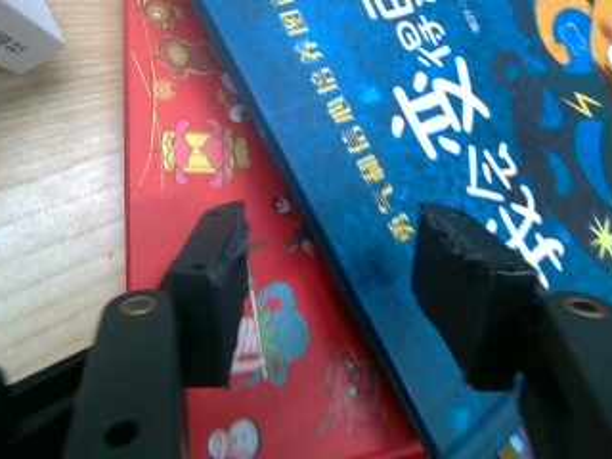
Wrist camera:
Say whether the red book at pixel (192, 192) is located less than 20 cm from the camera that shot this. Yes
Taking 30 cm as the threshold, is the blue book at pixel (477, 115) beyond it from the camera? No
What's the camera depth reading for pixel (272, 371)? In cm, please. Around 11.4 cm
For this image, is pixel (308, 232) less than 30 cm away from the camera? Yes
